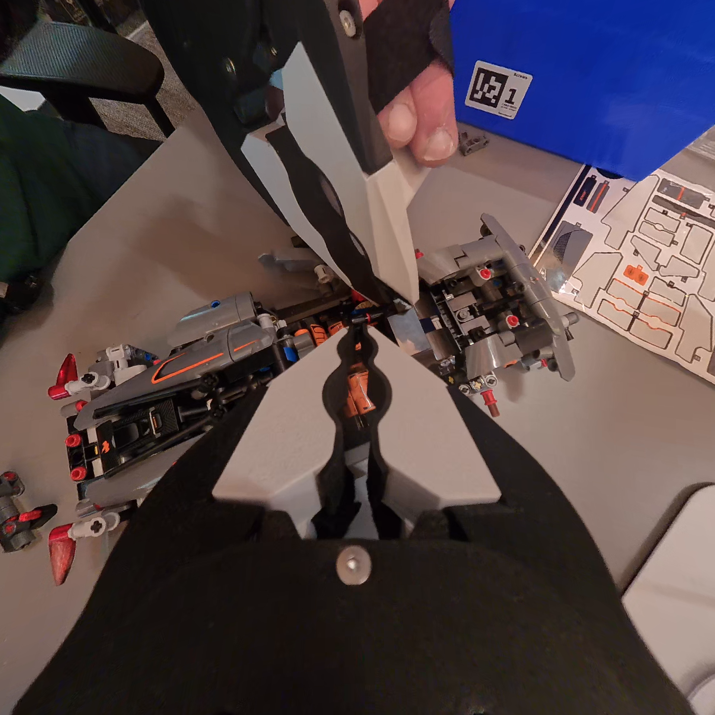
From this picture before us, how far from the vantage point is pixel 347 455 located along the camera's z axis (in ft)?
0.514

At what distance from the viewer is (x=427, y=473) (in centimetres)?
6.8

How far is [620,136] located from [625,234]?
0.066 meters

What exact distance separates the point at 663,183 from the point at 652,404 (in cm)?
17.9

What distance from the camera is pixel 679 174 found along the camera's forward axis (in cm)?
23.6

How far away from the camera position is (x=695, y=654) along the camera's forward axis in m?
0.154

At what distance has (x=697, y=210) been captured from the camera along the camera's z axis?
22.7cm

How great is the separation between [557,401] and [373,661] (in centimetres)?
19.8

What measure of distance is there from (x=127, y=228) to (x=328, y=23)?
226 mm

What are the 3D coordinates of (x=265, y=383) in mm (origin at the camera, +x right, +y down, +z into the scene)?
(-44, 12, 145)

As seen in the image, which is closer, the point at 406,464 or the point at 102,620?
the point at 102,620

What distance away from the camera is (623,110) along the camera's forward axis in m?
0.197

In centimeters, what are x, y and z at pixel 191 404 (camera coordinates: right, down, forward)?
(-8.0, 2.3, 14.5)

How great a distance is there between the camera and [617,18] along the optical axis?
0.161m

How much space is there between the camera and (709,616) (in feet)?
0.519

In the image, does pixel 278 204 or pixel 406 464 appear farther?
pixel 278 204

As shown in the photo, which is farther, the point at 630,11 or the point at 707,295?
the point at 707,295

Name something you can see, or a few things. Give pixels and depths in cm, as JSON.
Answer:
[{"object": "blue box", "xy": [580, 77], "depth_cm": 19.1}, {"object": "sticker sheet", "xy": [638, 251], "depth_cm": 21.8}, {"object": "grey table", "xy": [580, 425], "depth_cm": 18.8}, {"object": "black chair", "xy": [77, 66], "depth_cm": 35.8}, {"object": "dark grey Lego car", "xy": [174, 379], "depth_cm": 14.0}, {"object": "thin black Lego rod", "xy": [369, 314], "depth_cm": 16.6}]
